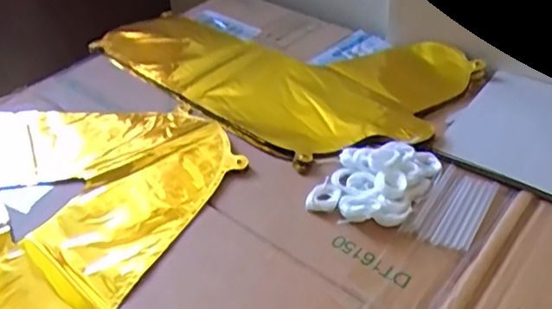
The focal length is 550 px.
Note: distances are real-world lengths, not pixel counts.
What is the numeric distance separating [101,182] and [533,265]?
0.353 meters

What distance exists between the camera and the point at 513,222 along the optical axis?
432 mm

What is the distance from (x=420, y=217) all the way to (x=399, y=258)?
0.043 metres

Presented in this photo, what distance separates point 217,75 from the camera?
0.617 metres

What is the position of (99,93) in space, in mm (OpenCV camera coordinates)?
(-219, -76, 676)

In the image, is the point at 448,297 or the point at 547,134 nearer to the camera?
the point at 448,297

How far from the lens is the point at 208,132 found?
516mm

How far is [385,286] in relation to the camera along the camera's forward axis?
1.278 ft

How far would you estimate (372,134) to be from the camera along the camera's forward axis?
20.34 inches

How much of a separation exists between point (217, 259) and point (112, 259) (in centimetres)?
8.0

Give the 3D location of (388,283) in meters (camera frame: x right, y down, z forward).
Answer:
(0.080, 0.093, 0.392)

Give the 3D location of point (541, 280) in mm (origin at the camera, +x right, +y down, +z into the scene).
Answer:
(190, 90, 391)

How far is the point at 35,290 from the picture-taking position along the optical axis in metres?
0.400

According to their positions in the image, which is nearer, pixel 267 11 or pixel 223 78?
pixel 223 78

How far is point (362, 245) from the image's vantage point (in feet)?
1.372

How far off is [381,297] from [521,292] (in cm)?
9.8

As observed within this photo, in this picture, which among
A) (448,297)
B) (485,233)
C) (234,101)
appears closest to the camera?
(448,297)

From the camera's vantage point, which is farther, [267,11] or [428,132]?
[267,11]

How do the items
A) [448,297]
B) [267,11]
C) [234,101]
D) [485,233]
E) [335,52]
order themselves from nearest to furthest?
[448,297]
[485,233]
[234,101]
[335,52]
[267,11]

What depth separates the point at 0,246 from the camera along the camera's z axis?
0.421 m

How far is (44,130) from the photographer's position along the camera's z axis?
555 millimetres

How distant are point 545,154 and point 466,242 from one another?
229mm

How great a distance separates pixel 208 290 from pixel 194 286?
11mm
